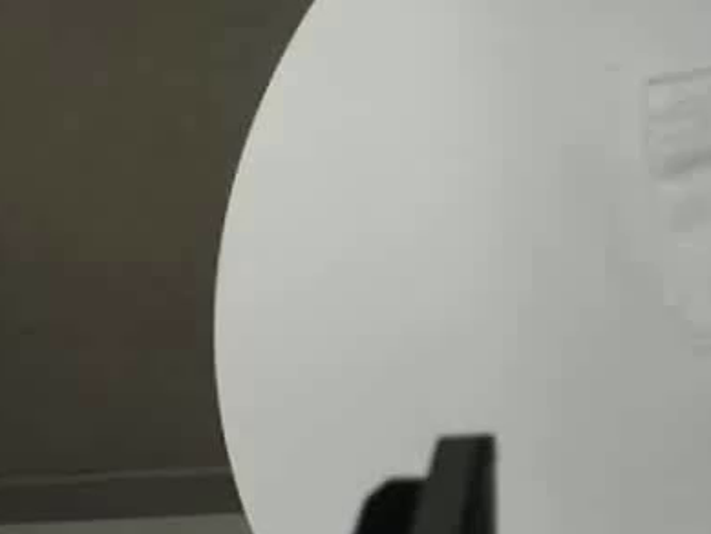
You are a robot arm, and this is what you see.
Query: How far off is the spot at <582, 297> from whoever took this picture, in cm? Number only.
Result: 78.5
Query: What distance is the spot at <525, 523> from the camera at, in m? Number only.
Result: 0.870
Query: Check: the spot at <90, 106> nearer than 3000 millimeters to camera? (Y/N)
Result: Y.
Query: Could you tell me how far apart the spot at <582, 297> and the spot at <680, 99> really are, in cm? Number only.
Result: 14.0
